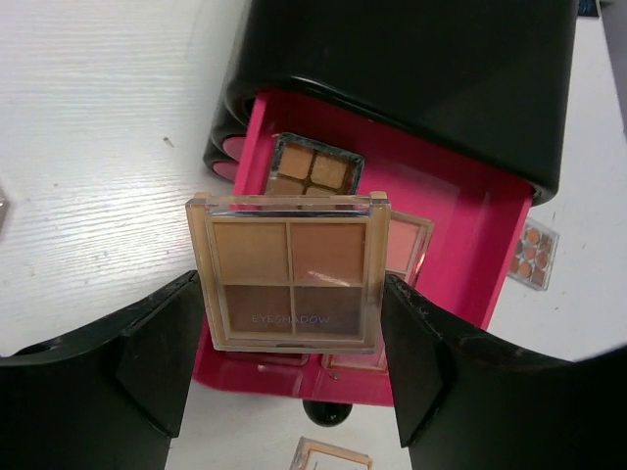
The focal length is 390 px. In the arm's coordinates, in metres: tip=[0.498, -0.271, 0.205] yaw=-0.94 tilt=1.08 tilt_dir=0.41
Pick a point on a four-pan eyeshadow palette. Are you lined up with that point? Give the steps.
Four-pan eyeshadow palette: at (289, 284)
Where the gripper would land if lowered straight down: (292, 282)
Error right in the picture: about -0.007 m
Error up in the picture: about -0.001 m
Picture right, in the arm's axes = (cos(yaw), sin(yaw)) = (cos(-0.94), sin(-0.94)) = (0.590, -0.808)
Picture up, in the arm's axes = (-sin(yaw), cos(yaw)) = (0.808, 0.590)
Move = error right * picture right + error up * picture up = -0.007 * (0.590, -0.808) + (-0.001) * (0.808, 0.590) = (-0.005, 0.005) m
Goal = tip + move = (0.498, -0.271) + (-0.005, 0.005) = (0.493, -0.266) m
Length of the move = sqrt((-0.005)^2 + 0.005^2) = 0.007 m
Lined up (within 0.02 m)? 0.007 < 0.02, so yes
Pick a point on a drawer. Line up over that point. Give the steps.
Drawer: at (460, 225)
Where the gripper would land if lowered straight down: (292, 282)
Error right in the picture: about 0.132 m
Error up in the picture: about 0.041 m
Picture right, in the arm's axes = (cos(yaw), sin(yaw)) = (cos(-0.94), sin(-0.94)) = (0.590, -0.808)
Picture up, in the arm's axes = (-sin(yaw), cos(yaw)) = (0.808, 0.590)
Move = error right * picture right + error up * picture up = 0.132 * (0.590, -0.808) + 0.041 * (0.808, 0.590) = (0.111, -0.082) m
Goal = tip + move = (0.498, -0.271) + (0.111, -0.082) = (0.609, -0.353) m
Length of the move = sqrt(0.111^2 + (-0.082)^2) = 0.138 m
Lined up before the move (within 0.02 m)? 0.138 >= 0.02, so no
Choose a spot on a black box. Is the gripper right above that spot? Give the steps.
Black box: at (411, 79)
Where the gripper would land if lowered straight down: (292, 282)
Error right in the picture: about 0.055 m
Error up in the picture: about 0.094 m
Picture right, in the arm's axes = (cos(yaw), sin(yaw)) = (cos(-0.94), sin(-0.94)) = (0.590, -0.808)
Picture up, in the arm's axes = (-sin(yaw), cos(yaw)) = (0.808, 0.590)
Move = error right * picture right + error up * picture up = 0.055 * (0.590, -0.808) + 0.094 * (0.808, 0.590) = (0.108, 0.011) m
Goal = tip + move = (0.498, -0.271) + (0.108, 0.011) = (0.606, -0.260) m
Length of the move = sqrt(0.108^2 + 0.011^2) = 0.109 m
Lined up (within 0.02 m)? 0.109 >= 0.02, so no
